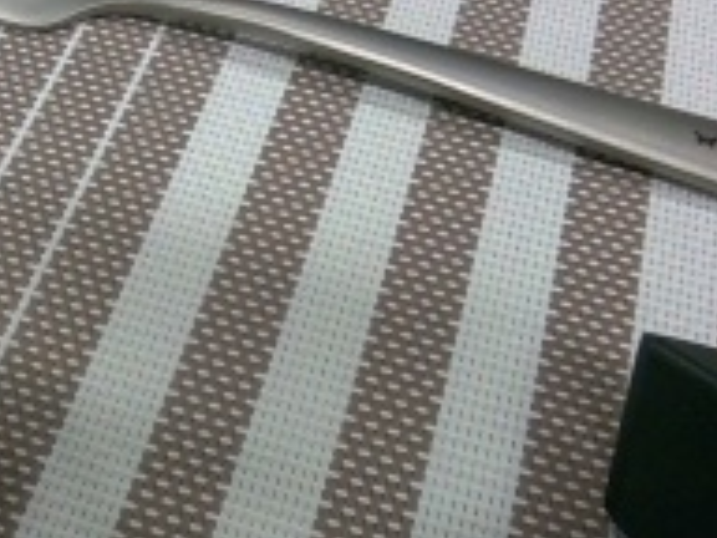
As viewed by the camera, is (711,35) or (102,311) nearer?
(102,311)

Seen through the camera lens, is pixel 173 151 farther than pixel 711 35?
No

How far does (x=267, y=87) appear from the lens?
13.2 centimetres

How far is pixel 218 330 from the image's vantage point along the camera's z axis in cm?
10.9

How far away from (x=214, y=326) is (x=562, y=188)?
0.185 ft

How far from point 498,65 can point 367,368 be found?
5.4cm

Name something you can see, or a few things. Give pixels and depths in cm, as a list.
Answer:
- fork (382, 50): 13.3 cm

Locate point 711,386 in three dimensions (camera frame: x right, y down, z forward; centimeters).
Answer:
(3.2, 1.1, 8.1)

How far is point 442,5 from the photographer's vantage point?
146mm

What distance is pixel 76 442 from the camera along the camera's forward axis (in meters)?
0.098

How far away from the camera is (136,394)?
10.2 cm

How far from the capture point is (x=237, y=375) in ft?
0.348

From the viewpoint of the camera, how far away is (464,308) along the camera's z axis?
117 millimetres

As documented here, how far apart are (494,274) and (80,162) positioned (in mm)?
63

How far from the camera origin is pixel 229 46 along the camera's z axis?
0.443 ft

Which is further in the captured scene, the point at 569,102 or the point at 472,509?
the point at 569,102

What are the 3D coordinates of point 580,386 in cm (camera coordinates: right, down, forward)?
(2.9, 1.6, 11.3)
